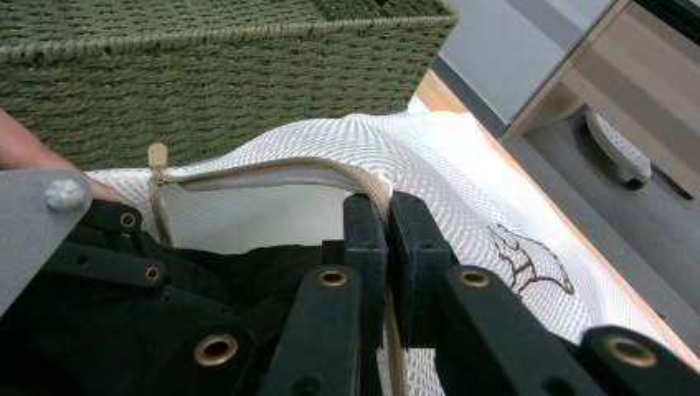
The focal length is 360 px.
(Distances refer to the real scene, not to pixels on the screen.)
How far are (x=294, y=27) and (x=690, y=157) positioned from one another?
131.2 centimetres

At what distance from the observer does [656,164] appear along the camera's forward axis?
1.12 m

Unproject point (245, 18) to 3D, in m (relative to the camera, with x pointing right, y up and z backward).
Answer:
(-0.126, 0.217, -0.432)

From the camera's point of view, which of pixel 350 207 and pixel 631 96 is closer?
pixel 350 207

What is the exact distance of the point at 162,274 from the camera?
0.12 metres

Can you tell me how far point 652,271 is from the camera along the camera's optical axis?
1.29m

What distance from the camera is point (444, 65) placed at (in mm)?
1602

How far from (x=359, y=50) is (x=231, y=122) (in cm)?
12.2

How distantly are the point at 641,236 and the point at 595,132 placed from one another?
0.48 m

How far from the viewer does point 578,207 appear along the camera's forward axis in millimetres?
1386

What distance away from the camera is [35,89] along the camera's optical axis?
0.19 m

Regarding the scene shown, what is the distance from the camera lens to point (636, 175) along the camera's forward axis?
4.958 ft

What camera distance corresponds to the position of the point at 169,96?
0.787ft

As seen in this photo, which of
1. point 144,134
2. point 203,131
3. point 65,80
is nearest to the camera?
point 65,80

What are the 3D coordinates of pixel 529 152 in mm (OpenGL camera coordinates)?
(754, 190, -1499)

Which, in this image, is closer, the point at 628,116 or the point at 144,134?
the point at 144,134

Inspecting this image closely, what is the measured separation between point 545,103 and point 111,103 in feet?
4.98
